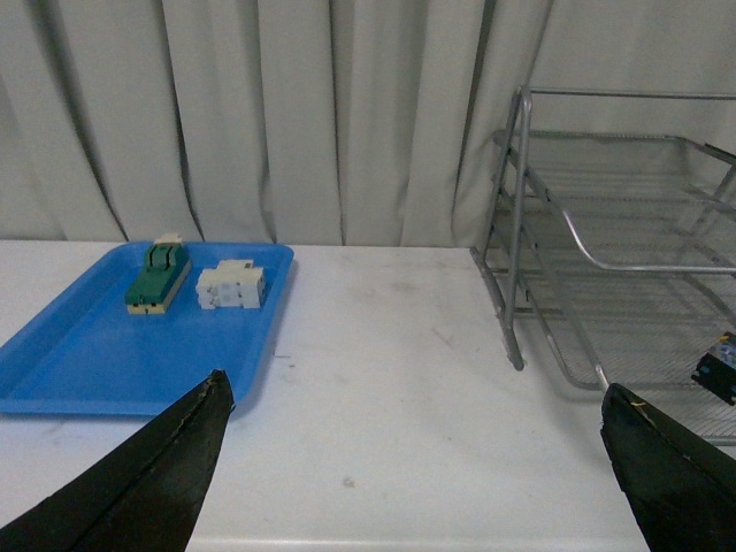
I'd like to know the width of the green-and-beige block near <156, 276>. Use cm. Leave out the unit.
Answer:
5.4
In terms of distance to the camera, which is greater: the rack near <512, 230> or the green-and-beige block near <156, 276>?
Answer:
green-and-beige block
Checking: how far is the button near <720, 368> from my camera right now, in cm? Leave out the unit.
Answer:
34.9
